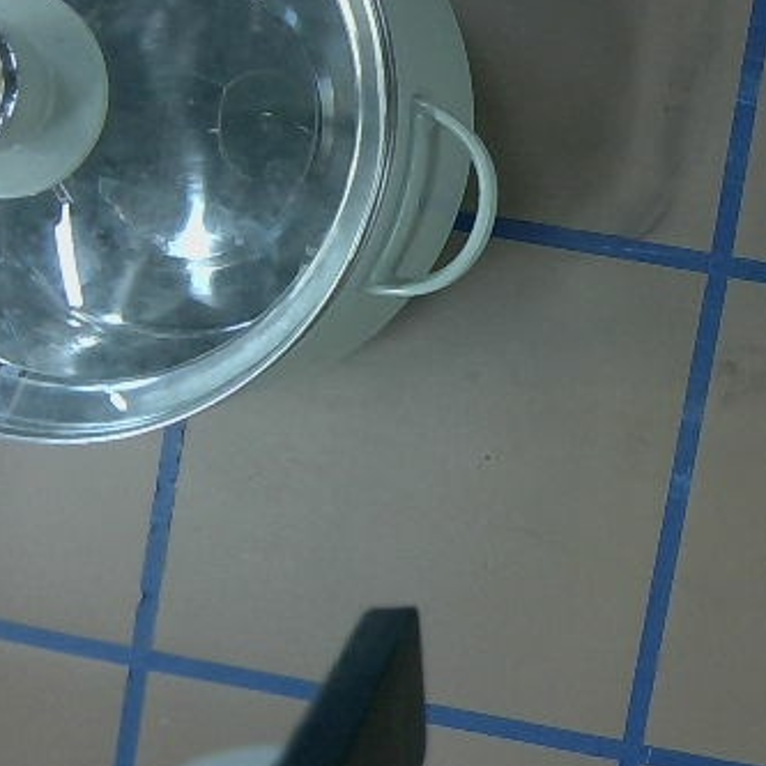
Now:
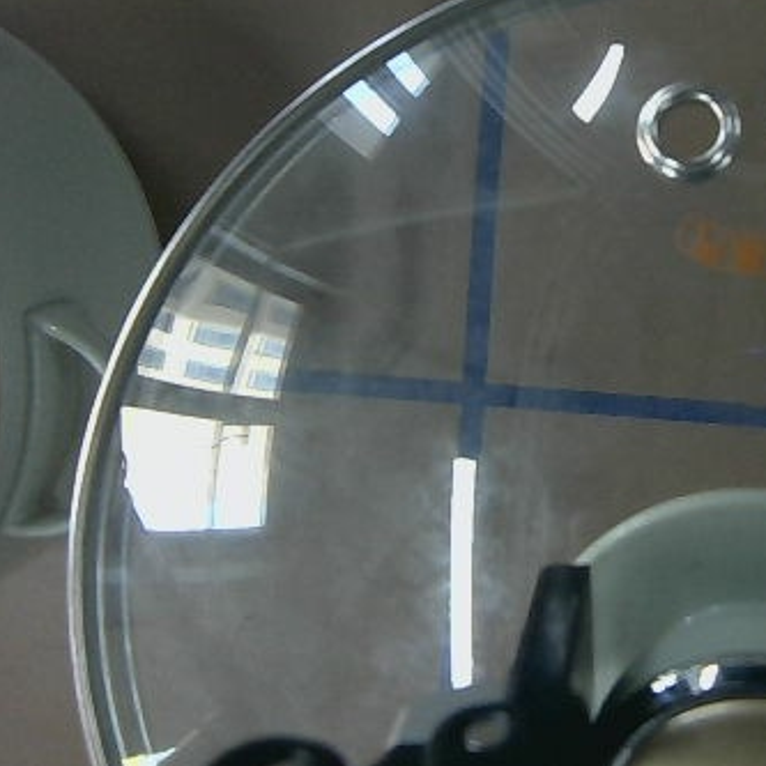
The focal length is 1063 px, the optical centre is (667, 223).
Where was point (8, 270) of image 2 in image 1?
[402, 56]
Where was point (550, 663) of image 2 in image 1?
on the gripper
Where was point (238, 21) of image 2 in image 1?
out of view
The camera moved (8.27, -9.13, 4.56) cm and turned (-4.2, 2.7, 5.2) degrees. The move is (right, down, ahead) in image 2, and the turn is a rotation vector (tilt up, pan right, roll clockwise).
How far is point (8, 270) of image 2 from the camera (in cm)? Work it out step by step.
In image 1: (402, 56)
Lens distortion: small
Corrected for the turn = (402, 56) rotated by (4.2, -2.7, -5.2) degrees = (326, 0)
Parallax in x = 326 - 8 = 318 px
Pixels from centre = 326 - 667 = -341 px
Depth = (focal length * move right - pixels from centre * move ahead) / parallax = (1063 * 8.27 - (-341) * 4.56) / 318 = (8791.01 - (-1554.96)) / 318 = 10345.97 / 318 = 32.5 cm
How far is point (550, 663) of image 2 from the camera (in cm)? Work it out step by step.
In image 1: it moves with the camera, so can't triangulate
Depth by eye: about 12.6 cm
